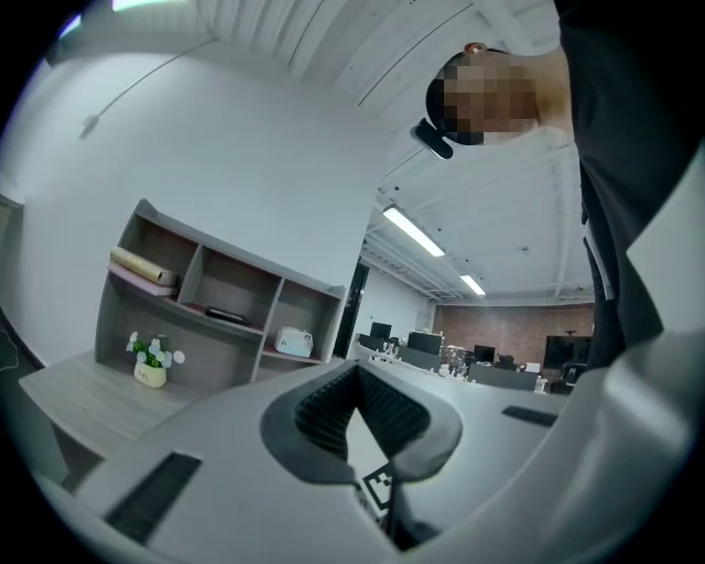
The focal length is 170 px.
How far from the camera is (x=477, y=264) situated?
2819 mm

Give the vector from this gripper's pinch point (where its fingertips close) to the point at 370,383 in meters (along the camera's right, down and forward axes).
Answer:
(0.003, 0.009, -0.018)

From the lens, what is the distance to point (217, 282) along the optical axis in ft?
1.673

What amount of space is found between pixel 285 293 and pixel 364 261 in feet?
10.662

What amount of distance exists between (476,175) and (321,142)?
1547 mm

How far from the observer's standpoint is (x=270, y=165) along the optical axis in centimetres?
62.0

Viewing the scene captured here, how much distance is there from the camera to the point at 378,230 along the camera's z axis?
274.3 cm

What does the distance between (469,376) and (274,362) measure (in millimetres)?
2075

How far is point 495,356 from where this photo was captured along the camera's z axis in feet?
10.706

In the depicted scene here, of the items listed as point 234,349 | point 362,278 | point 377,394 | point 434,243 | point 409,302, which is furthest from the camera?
point 409,302

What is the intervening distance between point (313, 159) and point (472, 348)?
5153 millimetres

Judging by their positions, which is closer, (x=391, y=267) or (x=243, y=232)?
(x=243, y=232)

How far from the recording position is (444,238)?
2.456 meters

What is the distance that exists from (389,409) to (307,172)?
924mm

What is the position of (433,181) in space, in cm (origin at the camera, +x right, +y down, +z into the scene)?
(88.6, -111.5, 155.5)

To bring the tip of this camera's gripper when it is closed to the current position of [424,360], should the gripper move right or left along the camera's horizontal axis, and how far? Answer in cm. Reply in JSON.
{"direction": "right", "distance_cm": 100.7}

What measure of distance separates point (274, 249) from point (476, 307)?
5.129 metres

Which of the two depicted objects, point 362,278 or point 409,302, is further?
point 409,302

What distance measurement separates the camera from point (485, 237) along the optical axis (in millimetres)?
2062

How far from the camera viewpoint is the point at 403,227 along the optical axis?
6.099 feet

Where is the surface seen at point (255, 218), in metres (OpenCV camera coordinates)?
(-0.394, -0.258, 0.590)

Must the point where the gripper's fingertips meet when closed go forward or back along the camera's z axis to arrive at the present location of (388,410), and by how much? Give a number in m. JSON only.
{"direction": "back", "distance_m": 0.034}

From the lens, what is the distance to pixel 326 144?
78.4 cm

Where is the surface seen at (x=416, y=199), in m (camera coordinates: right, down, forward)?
(0.811, -1.047, 1.898)

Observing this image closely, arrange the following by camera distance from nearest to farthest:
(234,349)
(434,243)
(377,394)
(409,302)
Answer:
(377,394) → (234,349) → (434,243) → (409,302)

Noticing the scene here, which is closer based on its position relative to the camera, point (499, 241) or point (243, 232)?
point (243, 232)

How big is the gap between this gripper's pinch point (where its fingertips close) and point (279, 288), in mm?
497
